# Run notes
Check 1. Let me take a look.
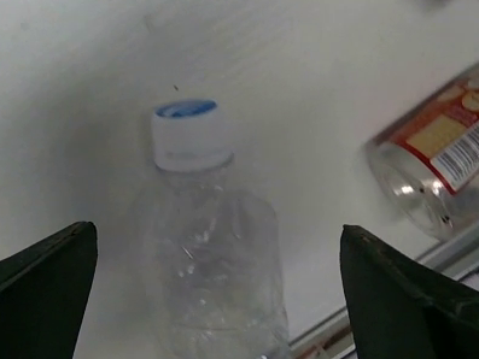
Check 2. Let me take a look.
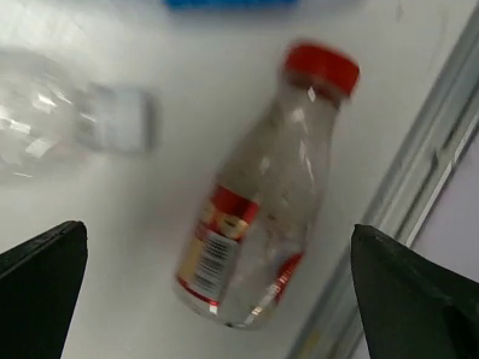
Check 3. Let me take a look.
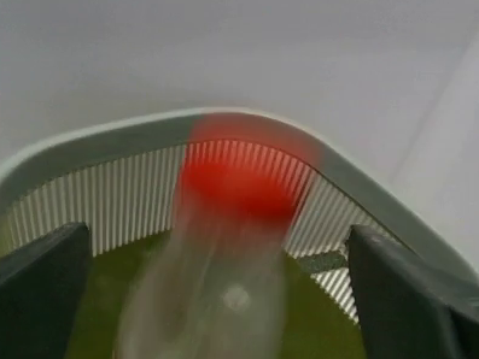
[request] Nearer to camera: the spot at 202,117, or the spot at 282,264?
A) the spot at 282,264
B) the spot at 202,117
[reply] B
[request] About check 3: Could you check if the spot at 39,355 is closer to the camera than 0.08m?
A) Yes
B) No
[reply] B
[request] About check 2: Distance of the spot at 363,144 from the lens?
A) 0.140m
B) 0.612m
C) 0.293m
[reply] C
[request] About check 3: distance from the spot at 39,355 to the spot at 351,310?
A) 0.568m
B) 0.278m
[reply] B
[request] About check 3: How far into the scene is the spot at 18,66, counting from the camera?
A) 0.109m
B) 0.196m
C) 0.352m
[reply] C
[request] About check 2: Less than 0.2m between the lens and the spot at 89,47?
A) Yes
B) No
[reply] B
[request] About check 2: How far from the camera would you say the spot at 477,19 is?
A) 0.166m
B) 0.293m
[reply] B
